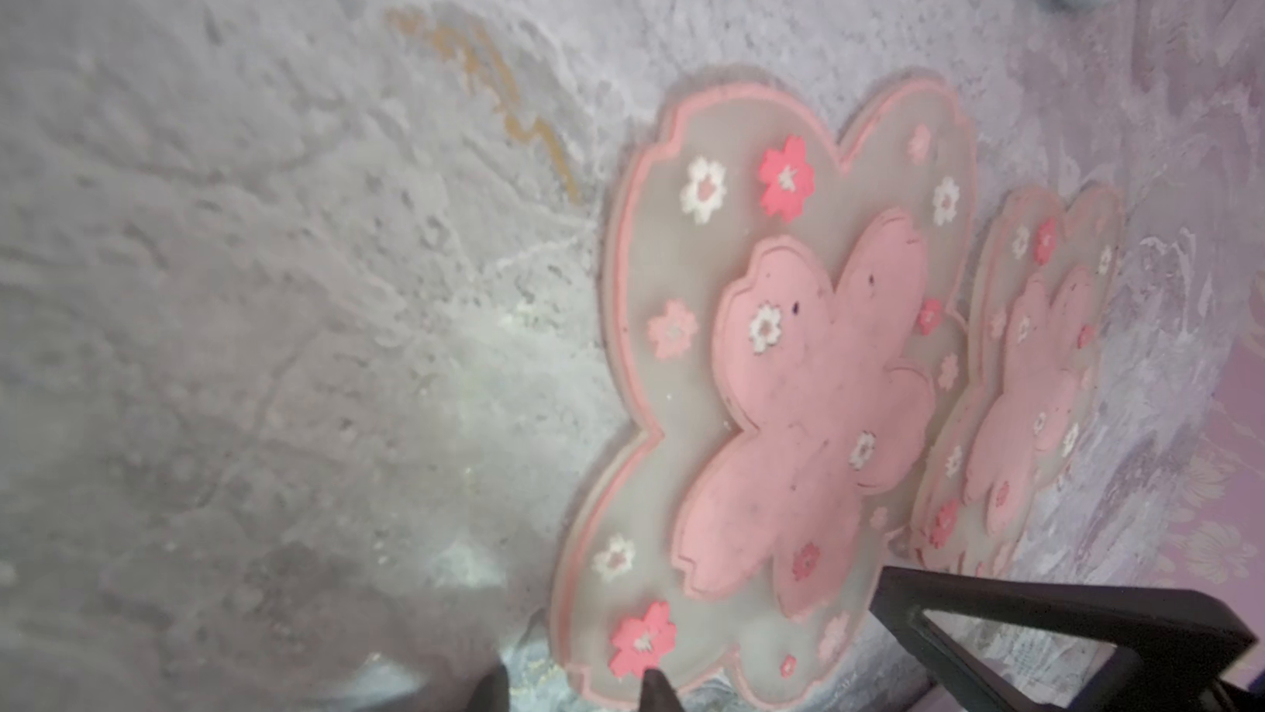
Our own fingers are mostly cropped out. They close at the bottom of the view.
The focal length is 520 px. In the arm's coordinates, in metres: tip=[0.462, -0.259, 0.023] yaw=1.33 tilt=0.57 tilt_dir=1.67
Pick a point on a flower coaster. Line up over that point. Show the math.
Flower coaster: at (784, 247)
Spot straight below the gripper: (546, 668)
Offset right in the picture ≈ 0.057 m
Offset up in the picture ≈ 0.073 m
Picture right, in the arm's axes = (cos(yaw), sin(yaw)) = (cos(1.33), sin(1.33)) = (0.238, 0.971)
Picture up, in the arm's axes = (-sin(yaw), cos(yaw)) = (-0.971, 0.238)
Move = offset right × picture right + offset up × picture up = 0.057 × (0.238, 0.971) + 0.073 × (-0.971, 0.238) = (-0.057, 0.073) m
New position = tip + move = (0.462, -0.259) + (-0.057, 0.073) = (0.405, -0.186) m
Distance to move = √((-0.057)² + 0.073²) = 0.093 m
Lined up before the move (within 0.02 m)? 0.093 ≥ 0.02, so no
